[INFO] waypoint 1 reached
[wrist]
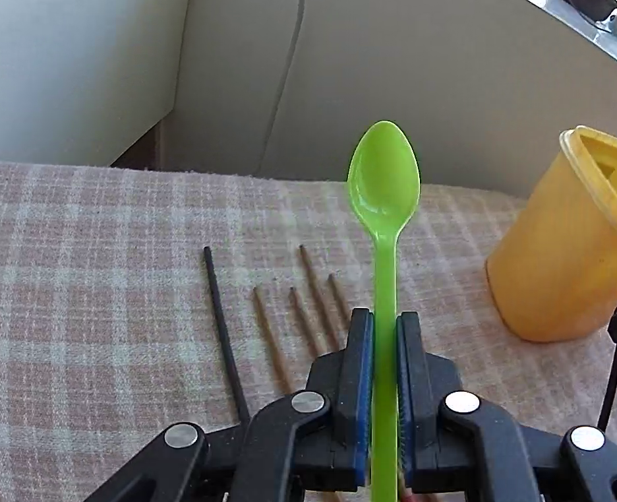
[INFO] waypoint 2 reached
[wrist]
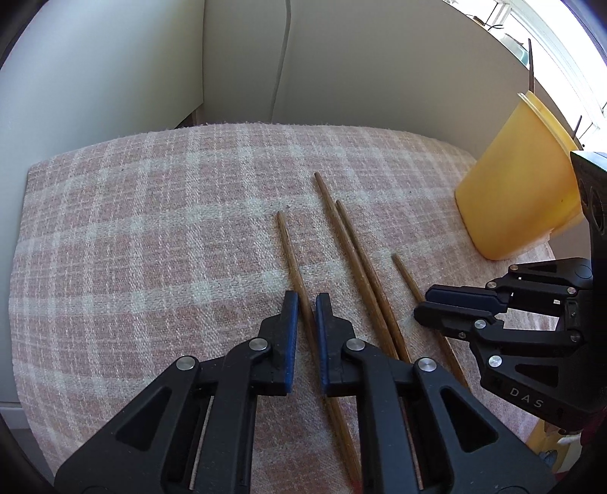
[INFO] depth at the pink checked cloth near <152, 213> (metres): 0.109
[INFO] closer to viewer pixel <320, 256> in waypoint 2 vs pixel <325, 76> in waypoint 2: pixel <320, 256> in waypoint 2
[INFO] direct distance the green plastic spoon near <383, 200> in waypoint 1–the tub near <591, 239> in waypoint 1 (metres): 0.162
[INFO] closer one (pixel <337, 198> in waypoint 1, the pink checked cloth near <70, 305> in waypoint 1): pink checked cloth near <70, 305> in waypoint 1
